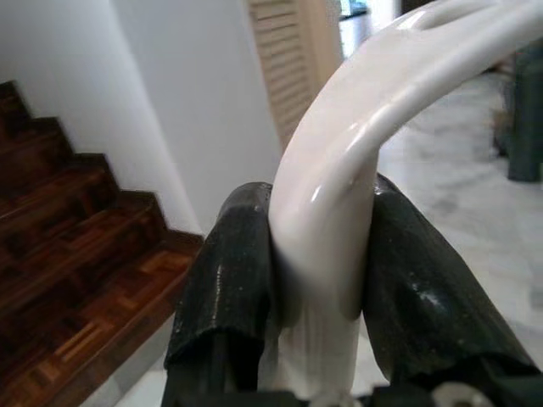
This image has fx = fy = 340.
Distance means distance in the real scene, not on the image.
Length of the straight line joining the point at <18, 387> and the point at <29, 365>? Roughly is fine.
57 mm
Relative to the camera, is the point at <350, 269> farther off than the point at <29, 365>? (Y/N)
N
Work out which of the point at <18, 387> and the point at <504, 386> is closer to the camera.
the point at <504, 386>
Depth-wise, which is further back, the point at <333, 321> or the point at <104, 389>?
the point at <104, 389>
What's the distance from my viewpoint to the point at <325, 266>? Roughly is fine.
64 mm
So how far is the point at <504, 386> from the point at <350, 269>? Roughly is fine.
57 mm
